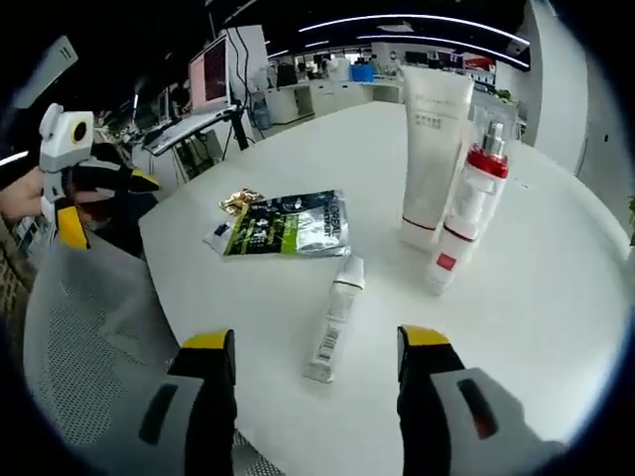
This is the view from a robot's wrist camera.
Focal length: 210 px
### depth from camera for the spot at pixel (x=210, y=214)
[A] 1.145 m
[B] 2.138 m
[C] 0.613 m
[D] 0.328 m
[D] 0.328 m

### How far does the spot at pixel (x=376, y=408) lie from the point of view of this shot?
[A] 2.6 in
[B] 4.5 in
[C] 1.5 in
[B] 4.5 in

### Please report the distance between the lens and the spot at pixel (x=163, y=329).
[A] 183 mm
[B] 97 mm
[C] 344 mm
[A] 183 mm

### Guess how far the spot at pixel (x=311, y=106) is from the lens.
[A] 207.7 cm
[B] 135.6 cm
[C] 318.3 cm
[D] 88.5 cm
[C] 318.3 cm

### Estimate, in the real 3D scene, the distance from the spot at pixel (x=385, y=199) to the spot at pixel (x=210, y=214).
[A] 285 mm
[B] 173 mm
[A] 285 mm

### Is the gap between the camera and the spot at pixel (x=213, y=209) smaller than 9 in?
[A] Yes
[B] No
[B] No

